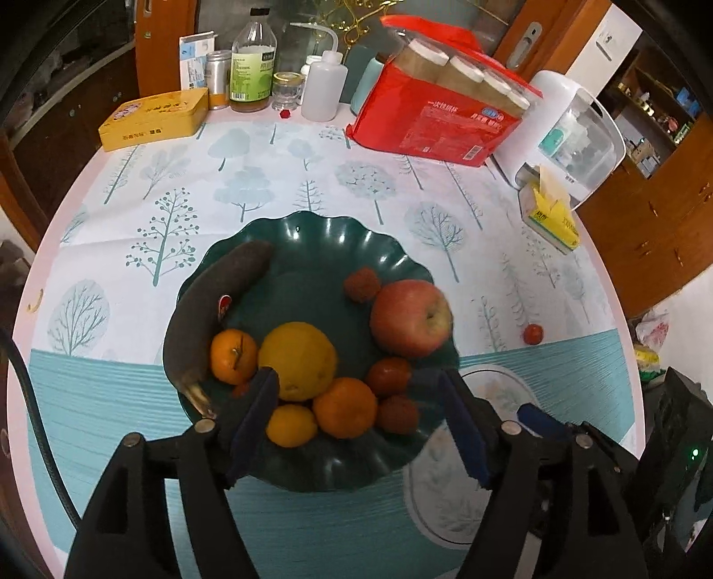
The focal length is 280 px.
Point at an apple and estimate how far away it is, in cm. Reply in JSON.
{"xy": [412, 318], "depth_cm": 19.7}
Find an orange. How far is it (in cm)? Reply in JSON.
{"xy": [345, 411], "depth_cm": 17.4}
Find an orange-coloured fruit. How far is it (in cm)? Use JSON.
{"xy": [234, 350], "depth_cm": 17.1}
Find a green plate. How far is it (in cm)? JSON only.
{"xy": [317, 250], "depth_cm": 25.9}
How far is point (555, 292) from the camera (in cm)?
36.8
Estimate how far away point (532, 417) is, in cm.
17.3
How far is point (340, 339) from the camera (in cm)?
23.2
